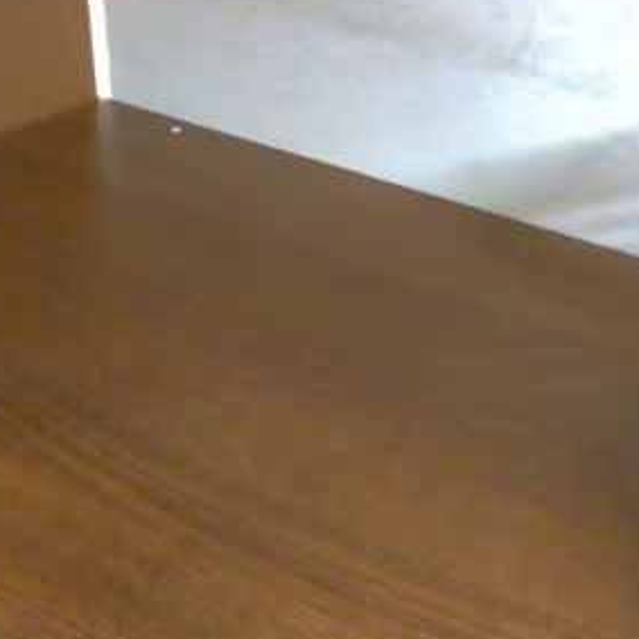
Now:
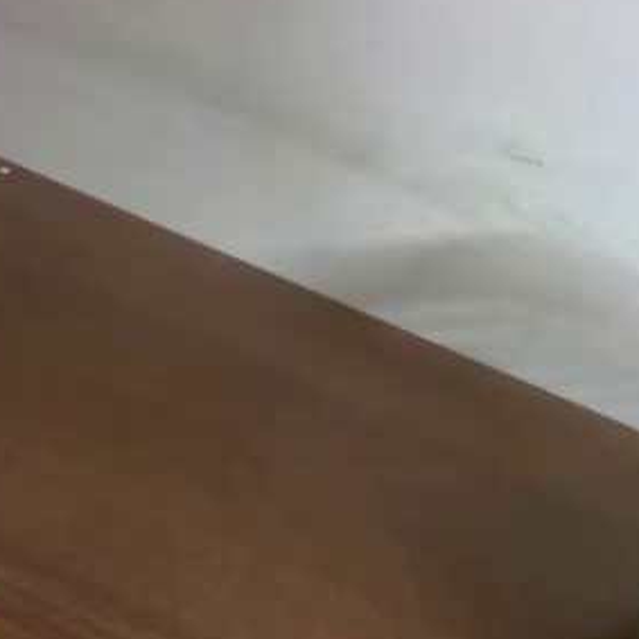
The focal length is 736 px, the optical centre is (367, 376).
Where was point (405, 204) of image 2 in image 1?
[560, 103]
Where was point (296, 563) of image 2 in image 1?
[460, 475]
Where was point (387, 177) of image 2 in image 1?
[538, 77]
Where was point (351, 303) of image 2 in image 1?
[513, 215]
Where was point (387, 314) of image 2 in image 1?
[551, 222]
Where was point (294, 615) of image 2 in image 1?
[458, 524]
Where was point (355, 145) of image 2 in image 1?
[502, 49]
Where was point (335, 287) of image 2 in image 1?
[495, 201]
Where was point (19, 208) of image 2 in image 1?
[192, 164]
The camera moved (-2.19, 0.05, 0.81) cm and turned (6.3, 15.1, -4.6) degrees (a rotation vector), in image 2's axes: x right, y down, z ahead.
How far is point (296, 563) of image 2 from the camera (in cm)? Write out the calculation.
In image 1: (460, 475)
Lens distortion: small
With the camera's turn undone = (460, 475) rotated by (-6.3, -15.1, 4.6) degrees = (253, 559)
Disparity in x = 253 − 296 = -43 px
Pixels from centre = 253 − 367 = -114 px
Depth = (focal length × move right − pixels from centre × move ahead) / disparity = (736 × (-2.19) − (-114) × 0.81) / (-43) = (-1611.84 − (-92.34)) / (-43) = -1519.5 / (-43) = 35.3 cm
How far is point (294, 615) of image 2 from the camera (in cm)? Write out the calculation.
In image 1: (458, 524)
Lens distortion: small
With the camera's turn undone = (458, 524) rotated by (-6.3, -15.1, 4.6) degrees = (247, 611)
Disparity in x = 247 − 294 = -47 px
Pixels from centre = 247 − 367 = -120 px
Depth = (focal length × move right − pixels from centre × move ahead) / disparity = (736 × (-2.19) − (-120) × 0.81) / (-47) = (-1611.84 − (-97.2)) / (-47) = -1514.64 / (-47) = 32.2 cm
